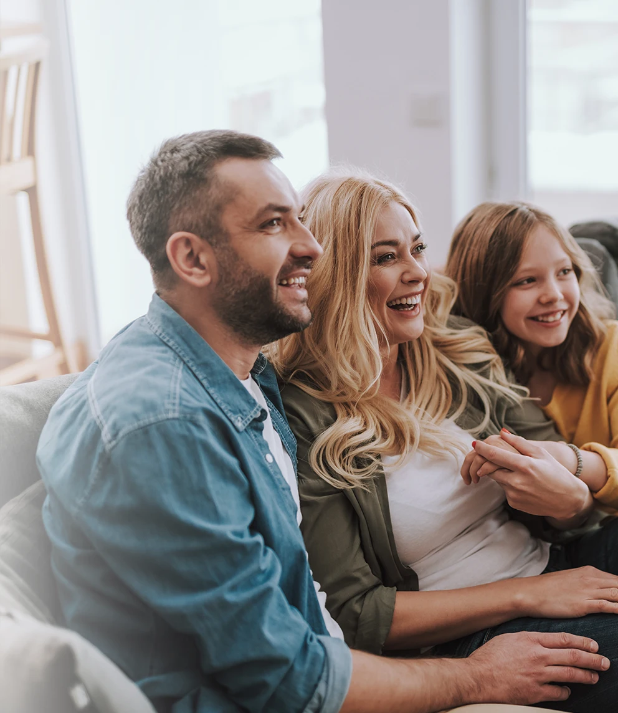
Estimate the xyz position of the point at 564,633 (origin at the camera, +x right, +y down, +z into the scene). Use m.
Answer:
(0.38, 0.41, 1.22)

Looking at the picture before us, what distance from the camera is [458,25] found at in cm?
283

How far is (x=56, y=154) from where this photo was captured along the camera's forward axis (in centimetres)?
360

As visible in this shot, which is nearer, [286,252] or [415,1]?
[286,252]

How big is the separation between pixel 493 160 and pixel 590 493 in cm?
201

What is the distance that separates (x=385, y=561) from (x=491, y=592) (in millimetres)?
170

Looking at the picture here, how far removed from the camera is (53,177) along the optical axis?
11.8 ft

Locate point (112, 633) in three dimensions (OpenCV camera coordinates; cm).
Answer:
(-23, 32, 95)

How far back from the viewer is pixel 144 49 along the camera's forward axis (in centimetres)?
344

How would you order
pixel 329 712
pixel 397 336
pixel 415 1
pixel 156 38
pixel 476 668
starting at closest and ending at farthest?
pixel 329 712, pixel 476 668, pixel 397 336, pixel 415 1, pixel 156 38

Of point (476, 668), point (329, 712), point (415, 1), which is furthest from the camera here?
point (415, 1)

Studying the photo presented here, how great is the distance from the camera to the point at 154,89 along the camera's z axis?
350 cm

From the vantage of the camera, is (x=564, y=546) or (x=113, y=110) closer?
(x=564, y=546)

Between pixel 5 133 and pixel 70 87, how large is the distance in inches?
35.1

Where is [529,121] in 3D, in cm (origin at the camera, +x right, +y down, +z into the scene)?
(83, -89, 311)

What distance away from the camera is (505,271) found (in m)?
1.62

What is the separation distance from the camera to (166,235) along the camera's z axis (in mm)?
1060

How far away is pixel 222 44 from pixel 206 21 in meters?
0.11

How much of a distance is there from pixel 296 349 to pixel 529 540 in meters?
0.53

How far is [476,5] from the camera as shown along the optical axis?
9.71 feet

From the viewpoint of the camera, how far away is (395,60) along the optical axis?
9.57 feet

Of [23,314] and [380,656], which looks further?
[23,314]

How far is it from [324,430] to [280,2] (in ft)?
8.13
